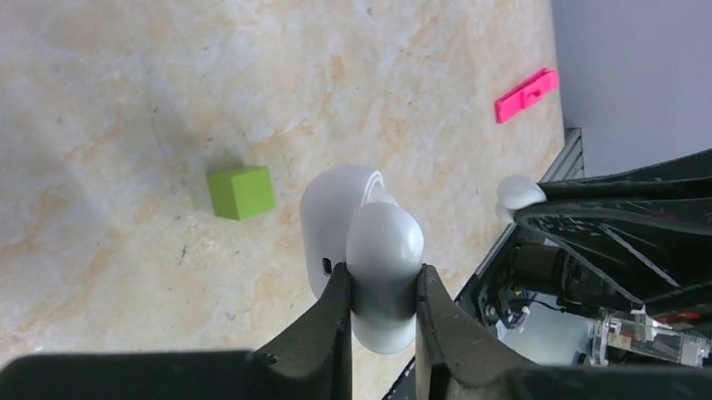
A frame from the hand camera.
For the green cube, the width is 3.4 cm.
